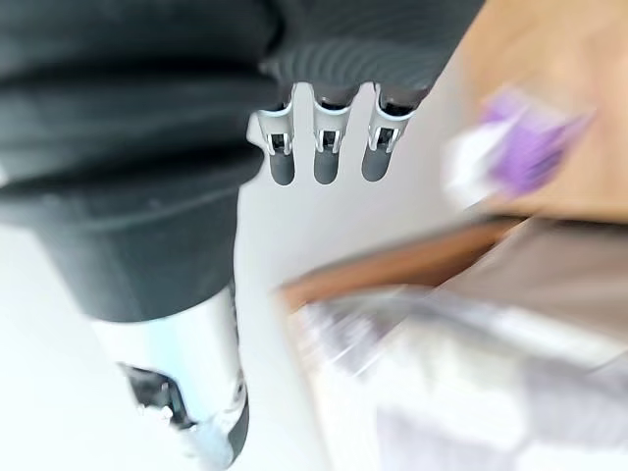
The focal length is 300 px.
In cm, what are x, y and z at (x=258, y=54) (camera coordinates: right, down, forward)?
(-0.8, -3.4, 5.2)

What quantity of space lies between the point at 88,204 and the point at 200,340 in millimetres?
38

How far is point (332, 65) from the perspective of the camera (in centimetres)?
6.5

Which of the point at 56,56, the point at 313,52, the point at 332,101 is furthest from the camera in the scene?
the point at 332,101

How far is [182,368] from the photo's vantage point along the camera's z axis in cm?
7.1

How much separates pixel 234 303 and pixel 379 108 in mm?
99

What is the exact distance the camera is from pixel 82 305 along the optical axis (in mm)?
64

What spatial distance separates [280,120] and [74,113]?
108 mm

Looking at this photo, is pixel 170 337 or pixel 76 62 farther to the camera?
pixel 170 337

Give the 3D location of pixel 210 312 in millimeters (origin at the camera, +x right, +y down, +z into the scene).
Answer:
(-23, 16, 71)

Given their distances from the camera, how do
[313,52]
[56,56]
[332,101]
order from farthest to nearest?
[332,101] > [313,52] > [56,56]

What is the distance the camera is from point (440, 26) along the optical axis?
0.06 metres

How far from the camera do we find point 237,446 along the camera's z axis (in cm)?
8.6

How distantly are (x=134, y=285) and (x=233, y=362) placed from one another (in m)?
0.03

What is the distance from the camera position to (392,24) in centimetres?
5.7

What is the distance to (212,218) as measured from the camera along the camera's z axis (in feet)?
0.20

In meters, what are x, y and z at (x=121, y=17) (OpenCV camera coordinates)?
(-0.024, -0.030, 0.038)

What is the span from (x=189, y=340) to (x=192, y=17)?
62 mm

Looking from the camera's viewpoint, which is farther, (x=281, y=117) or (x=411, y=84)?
(x=281, y=117)

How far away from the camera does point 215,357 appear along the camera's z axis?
74 mm

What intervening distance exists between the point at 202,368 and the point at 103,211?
44 millimetres

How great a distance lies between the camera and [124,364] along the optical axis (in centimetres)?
6.9

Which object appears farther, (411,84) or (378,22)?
(411,84)
